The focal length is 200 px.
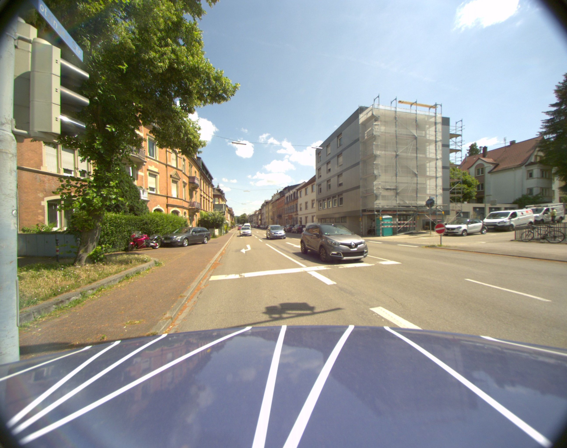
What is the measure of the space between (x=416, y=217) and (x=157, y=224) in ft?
89.2

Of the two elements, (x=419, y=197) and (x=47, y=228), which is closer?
(x=47, y=228)

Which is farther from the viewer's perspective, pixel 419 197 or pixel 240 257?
pixel 419 197

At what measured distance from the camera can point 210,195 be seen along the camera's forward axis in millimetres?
43272

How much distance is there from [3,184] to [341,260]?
691 inches

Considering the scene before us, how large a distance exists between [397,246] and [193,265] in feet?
41.4

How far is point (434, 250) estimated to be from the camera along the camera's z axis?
35.7 ft

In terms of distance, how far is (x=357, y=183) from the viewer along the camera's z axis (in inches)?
917

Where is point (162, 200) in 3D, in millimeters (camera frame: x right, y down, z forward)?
(-12911, -2725, 21050)

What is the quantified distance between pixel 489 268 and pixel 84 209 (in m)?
19.5

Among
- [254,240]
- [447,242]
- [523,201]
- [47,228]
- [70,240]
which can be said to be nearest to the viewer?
[70,240]

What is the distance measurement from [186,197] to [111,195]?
67.7ft

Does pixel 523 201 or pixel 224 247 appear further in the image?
pixel 523 201

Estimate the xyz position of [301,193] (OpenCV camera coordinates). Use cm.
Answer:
(397, -760, 4686)

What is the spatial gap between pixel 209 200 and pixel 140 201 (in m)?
28.0

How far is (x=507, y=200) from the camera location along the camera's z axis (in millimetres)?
35236

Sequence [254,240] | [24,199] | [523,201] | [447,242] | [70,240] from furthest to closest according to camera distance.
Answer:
[523,201] → [254,240] → [447,242] → [24,199] → [70,240]

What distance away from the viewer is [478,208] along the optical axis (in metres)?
28.8

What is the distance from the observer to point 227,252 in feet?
42.8

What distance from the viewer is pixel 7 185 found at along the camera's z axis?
10.5 m

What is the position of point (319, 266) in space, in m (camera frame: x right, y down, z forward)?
(1.34, 1.57, 7.75)

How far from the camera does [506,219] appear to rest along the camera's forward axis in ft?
61.4

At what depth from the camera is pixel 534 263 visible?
7272 mm
